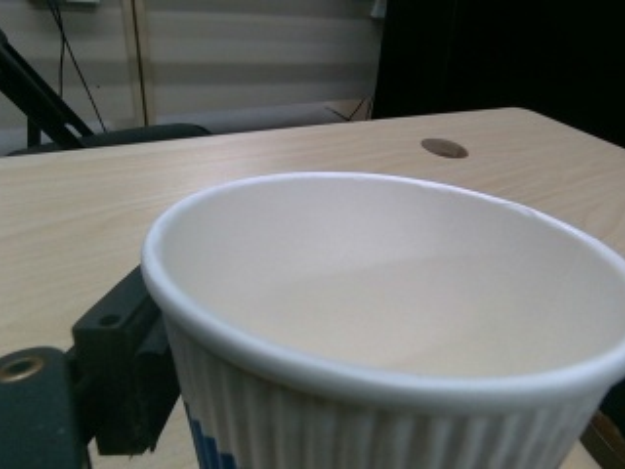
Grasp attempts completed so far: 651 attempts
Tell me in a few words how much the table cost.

Can't tell from the photo.

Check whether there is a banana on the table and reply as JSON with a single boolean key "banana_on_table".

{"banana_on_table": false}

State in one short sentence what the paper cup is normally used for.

It is normally used for holding drinks.

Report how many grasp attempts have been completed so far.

651 attempts

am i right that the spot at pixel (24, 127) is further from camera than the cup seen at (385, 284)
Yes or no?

Yes

